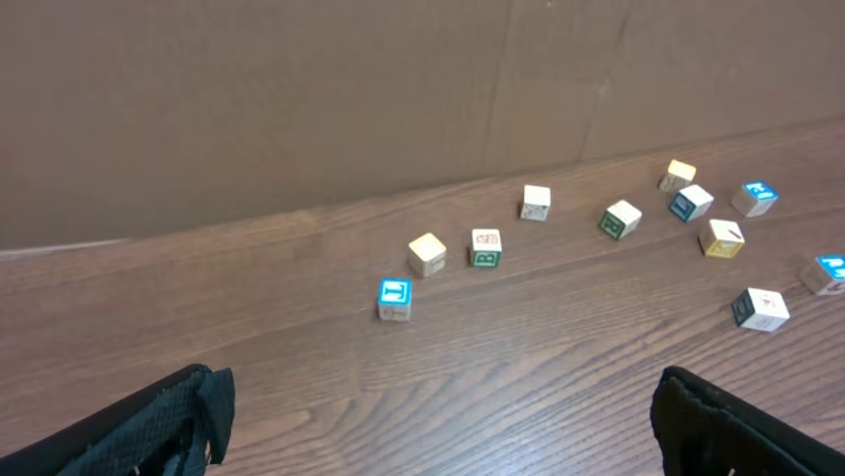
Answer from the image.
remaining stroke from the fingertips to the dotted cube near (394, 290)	286mm
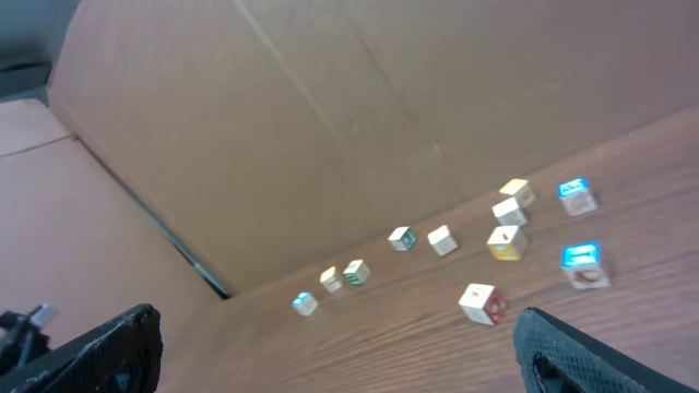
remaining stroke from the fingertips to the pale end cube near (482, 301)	216mm
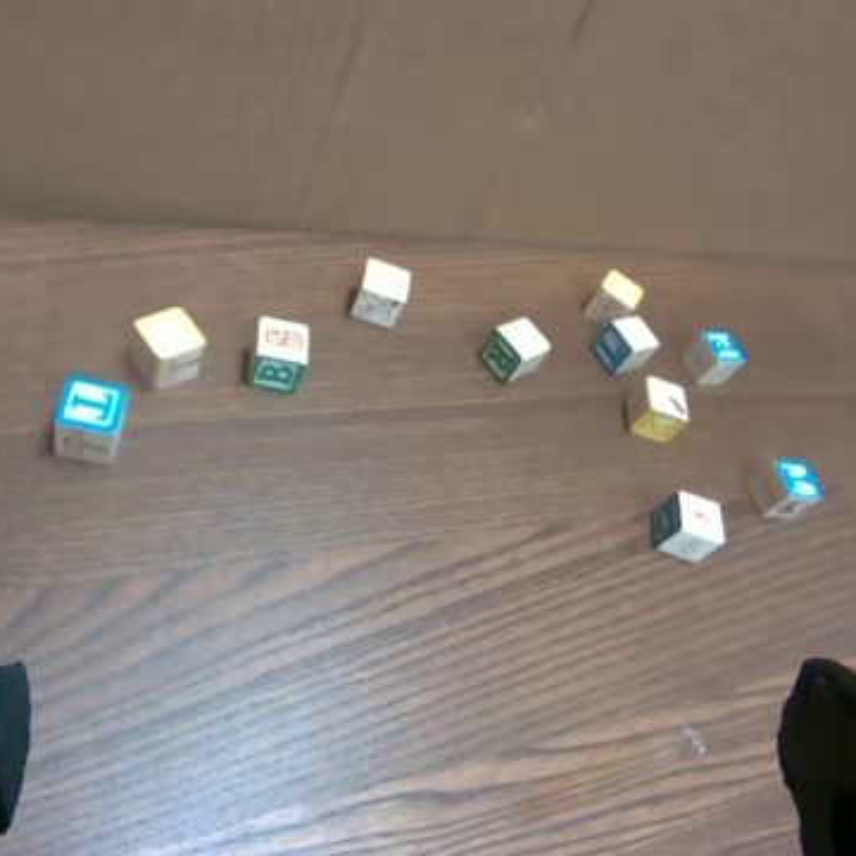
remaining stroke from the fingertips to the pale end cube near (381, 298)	426mm
